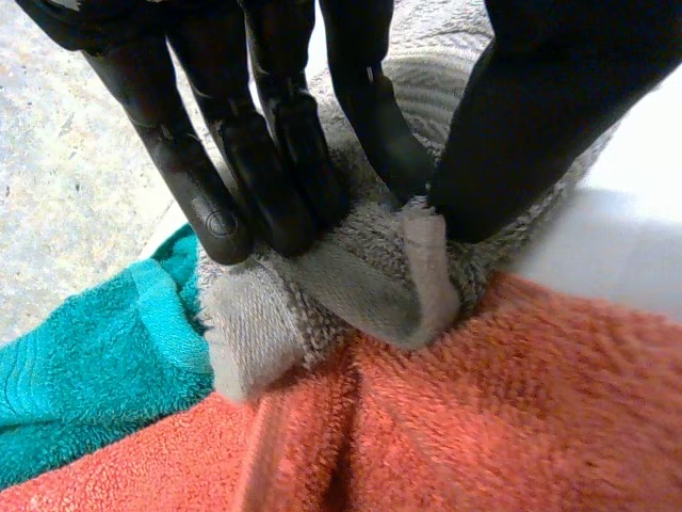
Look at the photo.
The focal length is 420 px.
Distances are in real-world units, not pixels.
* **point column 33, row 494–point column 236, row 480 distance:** 0.09 m
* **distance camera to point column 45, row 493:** 0.14 m
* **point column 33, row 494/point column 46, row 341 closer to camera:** point column 33, row 494
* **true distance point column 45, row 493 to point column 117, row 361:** 0.05 m
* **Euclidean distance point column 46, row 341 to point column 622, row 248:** 0.24 m
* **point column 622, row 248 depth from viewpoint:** 0.10 m
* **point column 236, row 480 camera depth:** 0.12 m
